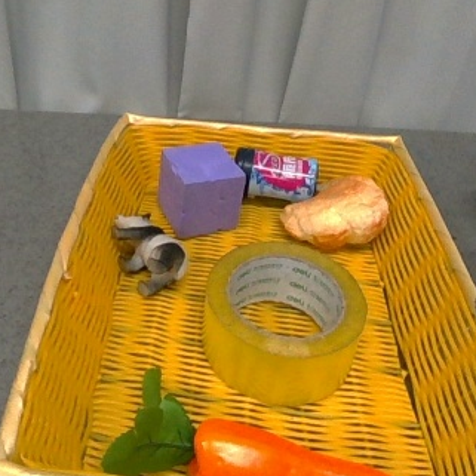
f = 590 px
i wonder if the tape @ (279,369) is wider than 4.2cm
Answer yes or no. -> Yes.
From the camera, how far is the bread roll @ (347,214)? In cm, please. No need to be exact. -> 49cm.
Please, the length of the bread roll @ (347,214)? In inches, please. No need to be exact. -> 3in.
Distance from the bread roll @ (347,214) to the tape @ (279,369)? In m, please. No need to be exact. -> 0.17m.
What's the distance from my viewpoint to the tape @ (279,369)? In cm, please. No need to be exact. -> 37cm.
